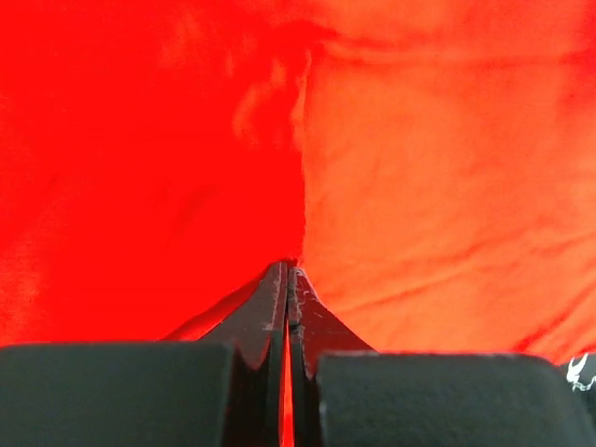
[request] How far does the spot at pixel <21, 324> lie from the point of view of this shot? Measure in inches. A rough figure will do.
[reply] 7
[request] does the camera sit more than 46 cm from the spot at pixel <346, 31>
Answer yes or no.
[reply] no
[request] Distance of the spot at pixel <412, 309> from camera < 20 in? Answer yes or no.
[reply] yes
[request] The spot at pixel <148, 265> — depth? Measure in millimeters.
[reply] 206
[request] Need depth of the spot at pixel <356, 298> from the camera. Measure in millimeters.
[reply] 263
